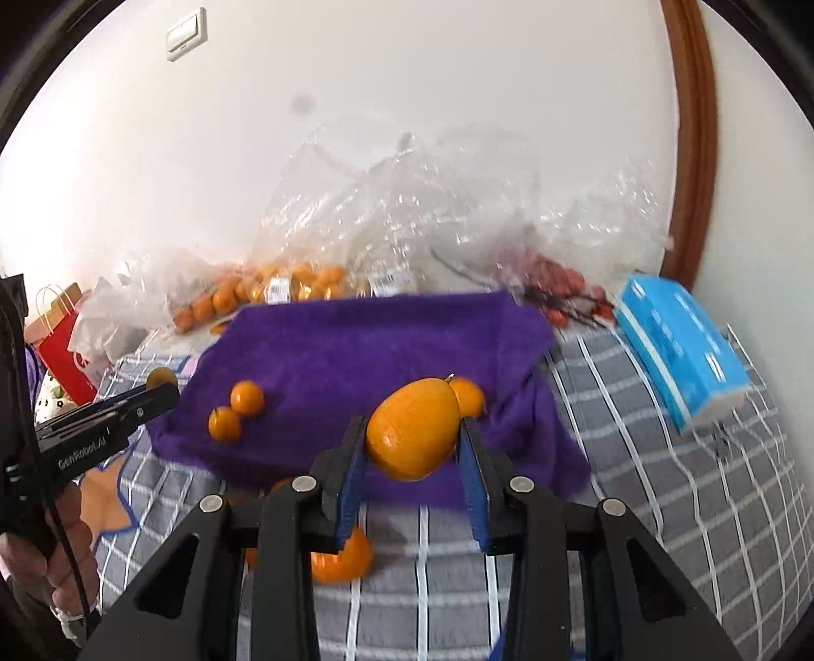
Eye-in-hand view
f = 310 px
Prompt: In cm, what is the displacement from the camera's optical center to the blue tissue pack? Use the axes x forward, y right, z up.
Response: (19.6, 22.3, -1.1)

